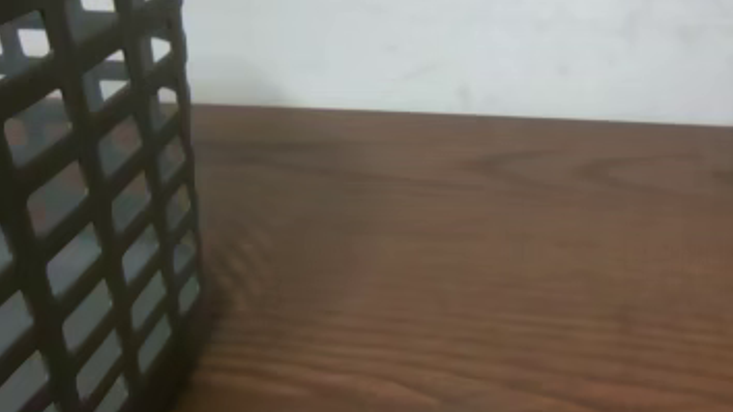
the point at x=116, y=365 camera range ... 11 in
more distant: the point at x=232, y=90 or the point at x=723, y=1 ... The point at x=232, y=90
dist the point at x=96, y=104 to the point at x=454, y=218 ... 11 in
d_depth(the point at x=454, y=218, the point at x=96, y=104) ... 9 in
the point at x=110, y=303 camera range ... 10 in
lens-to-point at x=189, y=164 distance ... 12 in
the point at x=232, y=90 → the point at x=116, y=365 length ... 17 in
